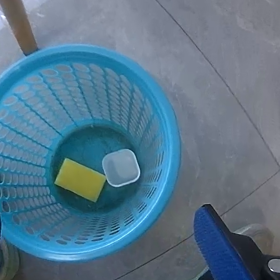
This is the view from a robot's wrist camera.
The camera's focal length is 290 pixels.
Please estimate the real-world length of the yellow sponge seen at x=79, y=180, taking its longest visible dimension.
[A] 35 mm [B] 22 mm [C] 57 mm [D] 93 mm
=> D
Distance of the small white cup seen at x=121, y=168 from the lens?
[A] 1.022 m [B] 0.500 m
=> B
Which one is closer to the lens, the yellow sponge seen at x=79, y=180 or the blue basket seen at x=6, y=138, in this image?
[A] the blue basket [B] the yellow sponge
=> A
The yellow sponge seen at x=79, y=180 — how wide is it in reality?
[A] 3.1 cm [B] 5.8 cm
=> B
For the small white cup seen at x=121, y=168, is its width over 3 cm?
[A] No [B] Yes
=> B
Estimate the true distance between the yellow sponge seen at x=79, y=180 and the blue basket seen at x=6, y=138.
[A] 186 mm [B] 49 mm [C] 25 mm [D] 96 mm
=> A
